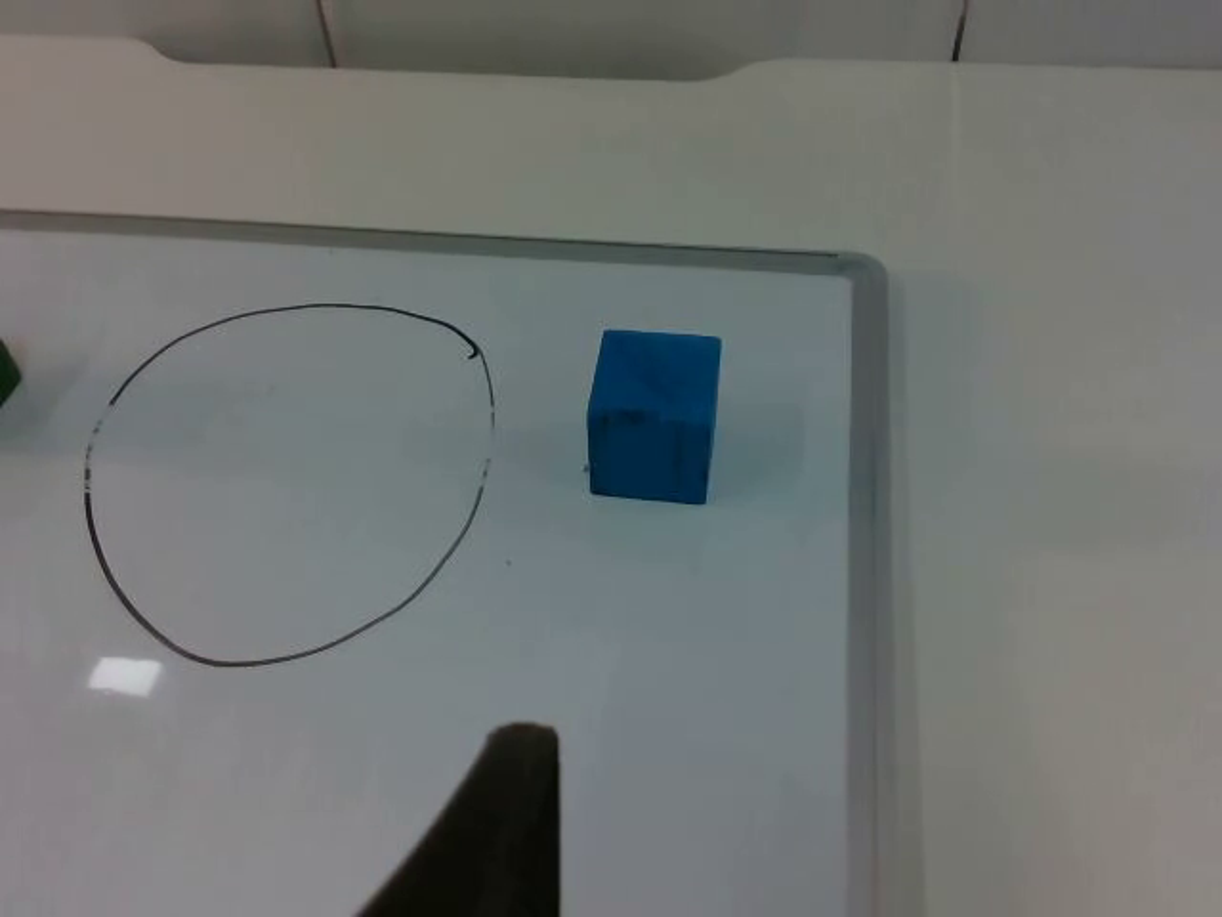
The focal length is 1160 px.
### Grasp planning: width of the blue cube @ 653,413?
About 4.8 centimeters

